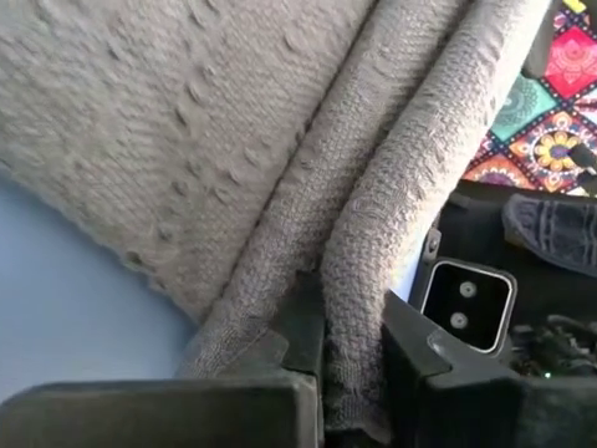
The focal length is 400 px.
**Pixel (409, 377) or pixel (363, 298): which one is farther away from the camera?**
pixel (363, 298)

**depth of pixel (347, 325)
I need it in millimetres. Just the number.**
80

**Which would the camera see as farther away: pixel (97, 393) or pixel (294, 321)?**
pixel (294, 321)

